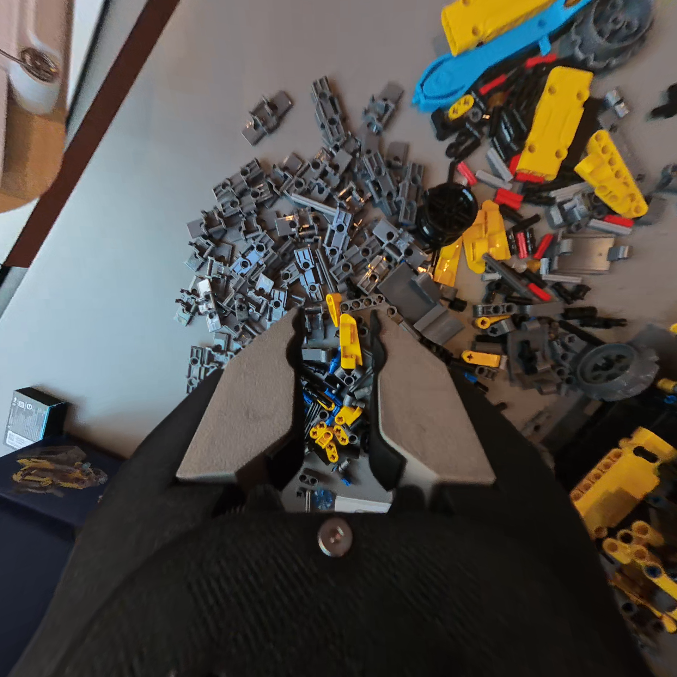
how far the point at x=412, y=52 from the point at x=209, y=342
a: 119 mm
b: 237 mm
b

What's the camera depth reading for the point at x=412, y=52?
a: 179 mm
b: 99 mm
a

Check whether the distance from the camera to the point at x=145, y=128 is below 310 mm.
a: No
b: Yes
b

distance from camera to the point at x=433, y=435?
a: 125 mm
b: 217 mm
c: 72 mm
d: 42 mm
c

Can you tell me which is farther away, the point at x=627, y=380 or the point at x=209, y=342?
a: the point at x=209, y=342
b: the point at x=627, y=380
a

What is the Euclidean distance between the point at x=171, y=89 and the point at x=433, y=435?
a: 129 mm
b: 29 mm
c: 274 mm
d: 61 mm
c

